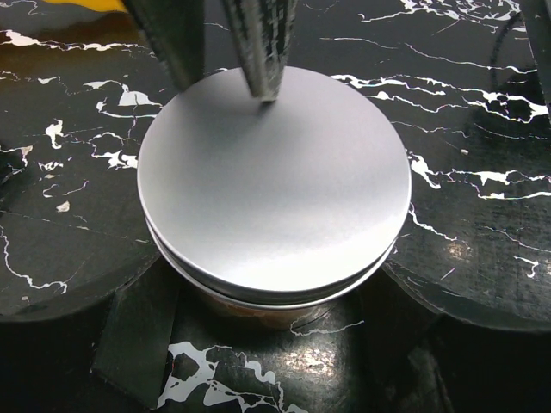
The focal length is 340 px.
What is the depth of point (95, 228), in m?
0.164
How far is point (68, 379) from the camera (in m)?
0.061
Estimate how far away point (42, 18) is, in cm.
24.9
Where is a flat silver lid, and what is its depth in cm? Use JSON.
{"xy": [274, 175], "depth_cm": 9.7}
